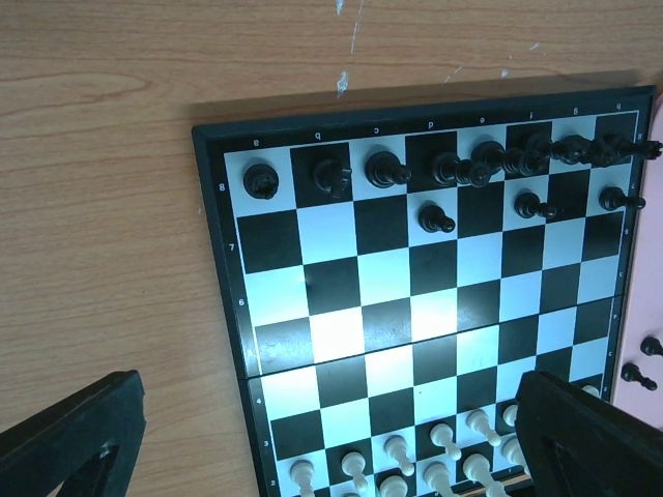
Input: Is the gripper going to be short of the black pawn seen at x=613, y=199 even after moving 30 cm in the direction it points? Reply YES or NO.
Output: NO
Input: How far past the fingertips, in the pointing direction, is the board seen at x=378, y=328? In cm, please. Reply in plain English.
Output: 13.3 cm forward.
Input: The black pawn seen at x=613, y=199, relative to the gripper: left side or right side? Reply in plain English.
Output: Right.
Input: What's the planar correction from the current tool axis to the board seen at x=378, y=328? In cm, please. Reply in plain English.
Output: To line the gripper up with the board seen at x=378, y=328 in its own frame, it should move 2.9 cm to the right and 7.6 cm down.
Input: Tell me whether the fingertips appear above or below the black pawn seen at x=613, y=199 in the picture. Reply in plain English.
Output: The fingertips appear below the black pawn seen at x=613, y=199 in the picture.
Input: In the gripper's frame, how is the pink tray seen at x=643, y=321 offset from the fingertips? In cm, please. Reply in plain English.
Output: Move the gripper 25.3 cm to the right, 11.6 cm down and 19.9 cm forward.
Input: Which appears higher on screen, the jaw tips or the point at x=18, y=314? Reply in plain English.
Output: The point at x=18, y=314 is higher in the shot.
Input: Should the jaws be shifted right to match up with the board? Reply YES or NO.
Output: YES
